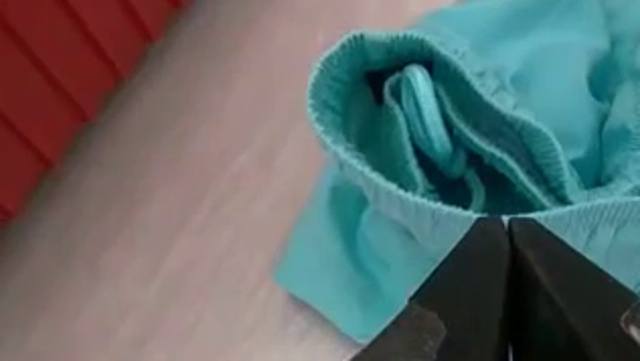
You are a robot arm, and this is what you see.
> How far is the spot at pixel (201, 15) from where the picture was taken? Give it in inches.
About 18.9 in from the camera.
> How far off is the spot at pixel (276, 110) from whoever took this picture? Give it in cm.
40.5 cm, roughly.
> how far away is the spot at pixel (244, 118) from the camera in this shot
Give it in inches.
Depth: 16.0 in.
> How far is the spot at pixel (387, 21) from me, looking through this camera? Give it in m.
I'd estimate 0.425 m.
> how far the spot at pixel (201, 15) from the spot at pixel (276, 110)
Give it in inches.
That's roughly 4.7 in.
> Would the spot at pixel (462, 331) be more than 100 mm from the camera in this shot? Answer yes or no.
No.
